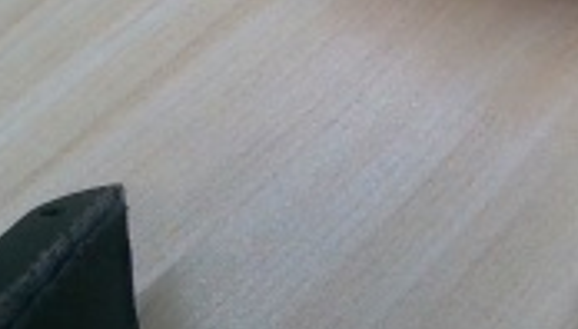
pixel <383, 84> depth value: 126 millimeters
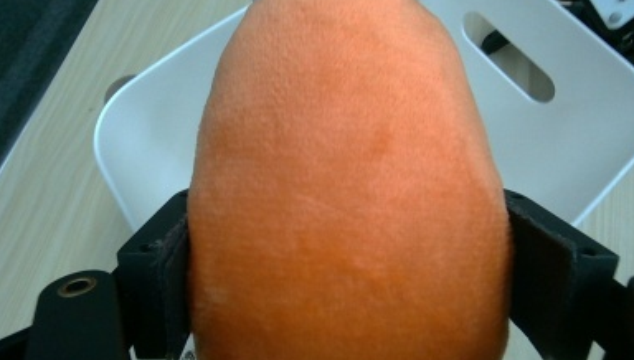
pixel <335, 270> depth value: 62 millimeters
